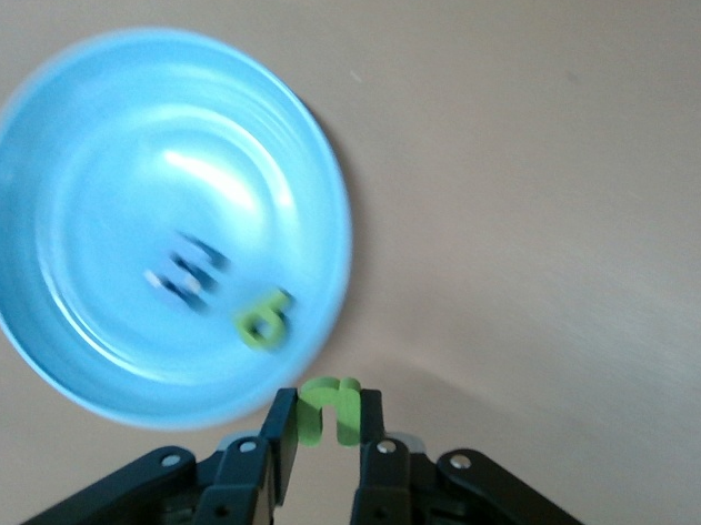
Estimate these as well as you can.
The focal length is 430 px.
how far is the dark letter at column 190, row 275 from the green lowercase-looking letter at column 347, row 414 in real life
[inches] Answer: roughly 5.1 in
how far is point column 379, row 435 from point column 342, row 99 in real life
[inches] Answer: roughly 6.8 in
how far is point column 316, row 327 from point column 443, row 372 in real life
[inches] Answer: roughly 2.9 in
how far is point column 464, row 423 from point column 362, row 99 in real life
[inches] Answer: roughly 7.2 in
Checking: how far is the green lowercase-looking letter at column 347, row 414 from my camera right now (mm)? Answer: About 147 mm from the camera.
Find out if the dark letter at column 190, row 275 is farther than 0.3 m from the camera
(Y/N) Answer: N.
